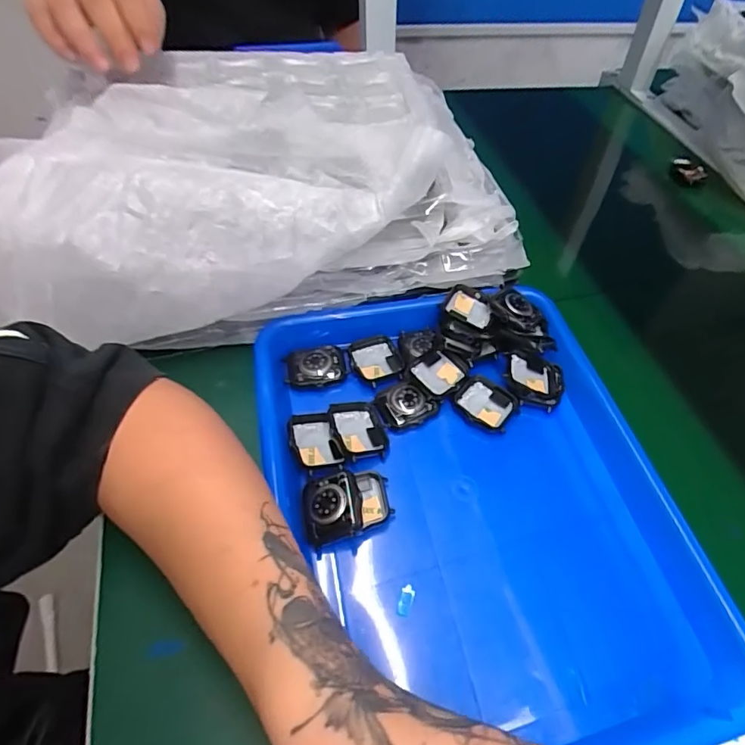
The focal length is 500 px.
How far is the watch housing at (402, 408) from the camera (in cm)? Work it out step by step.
Endpoints: (383, 422), (431, 395)
True span ≈ 4.1 cm
Span in the image = sqrt((431 - 383)^2 + (422 - 395)^2) = 55 px
Depth = focal length * true span / span in the image = 500 * 4.1 / 55 = 37.3 cm
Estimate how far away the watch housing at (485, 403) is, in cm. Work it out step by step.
Endpoints: (456, 389), (509, 419)
True span ≈ 4.6 cm
Span in the image = sqrt((509 - 456)^2 + (419 - 389)^2) = 61 px
Depth = focal length * true span / span in the image = 500 * 4.6 / 61 = 37.7 cm
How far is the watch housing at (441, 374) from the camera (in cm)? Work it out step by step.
Endpoints: (421, 356), (457, 387)
True span ≈ 3.7 cm
Span in the image = sqrt((457 - 421)^2 + (387 - 356)^2) = 48 px
Depth = focal length * true span / span in the image = 500 * 3.7 / 48 = 38.5 cm
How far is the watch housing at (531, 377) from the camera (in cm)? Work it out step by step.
Endpoints: (506, 380), (563, 380)
True span ≈ 4.6 cm
Span in the image = 563 - 506 = 57 px
Depth = focal length * true span / span in the image = 500 * 4.6 / 57 = 40.4 cm
